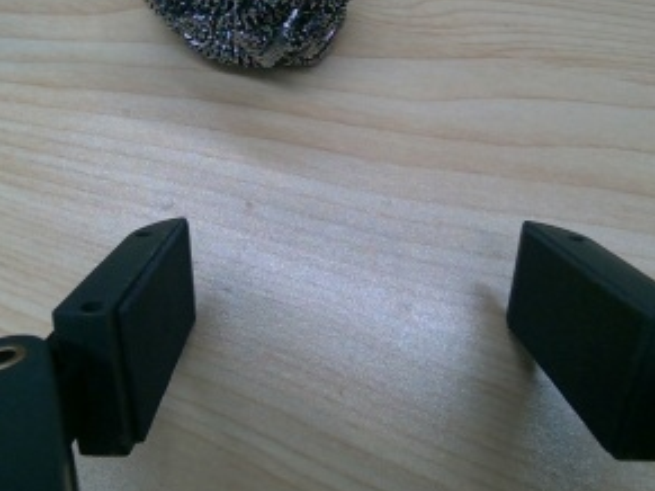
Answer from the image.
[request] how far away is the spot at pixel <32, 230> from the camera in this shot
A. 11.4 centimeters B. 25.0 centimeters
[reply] A
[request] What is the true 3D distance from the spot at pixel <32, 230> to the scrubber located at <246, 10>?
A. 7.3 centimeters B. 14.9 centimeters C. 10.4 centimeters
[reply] A
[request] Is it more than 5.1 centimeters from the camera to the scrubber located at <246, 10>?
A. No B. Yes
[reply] B
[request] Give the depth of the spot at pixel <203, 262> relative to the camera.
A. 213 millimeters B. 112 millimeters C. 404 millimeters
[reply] B
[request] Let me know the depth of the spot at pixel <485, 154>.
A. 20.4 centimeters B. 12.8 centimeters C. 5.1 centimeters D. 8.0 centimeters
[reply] B
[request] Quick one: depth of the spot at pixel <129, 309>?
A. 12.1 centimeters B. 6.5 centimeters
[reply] B
